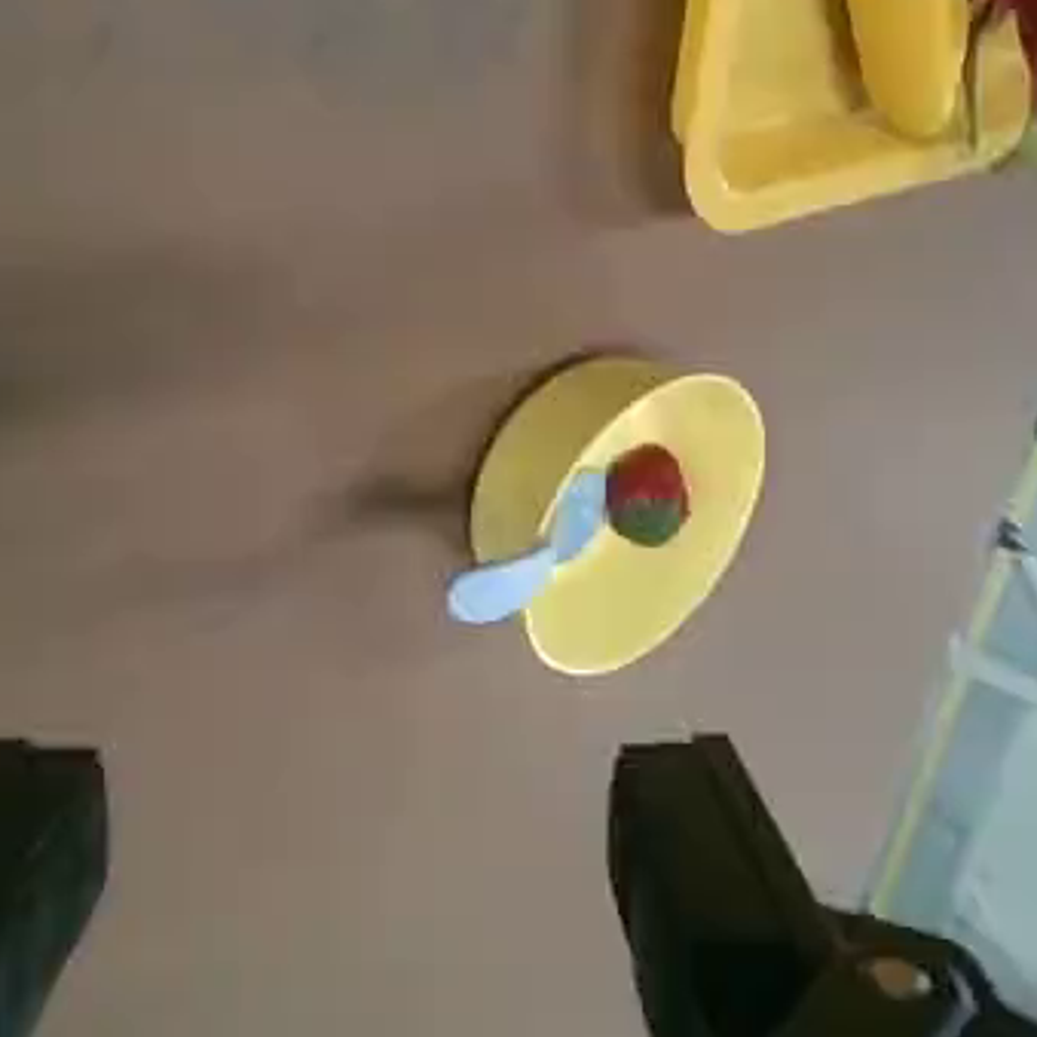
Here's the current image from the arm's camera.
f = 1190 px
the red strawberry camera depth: 44.3 centimeters
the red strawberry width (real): 3.2 centimeters
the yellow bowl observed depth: 45.8 centimeters
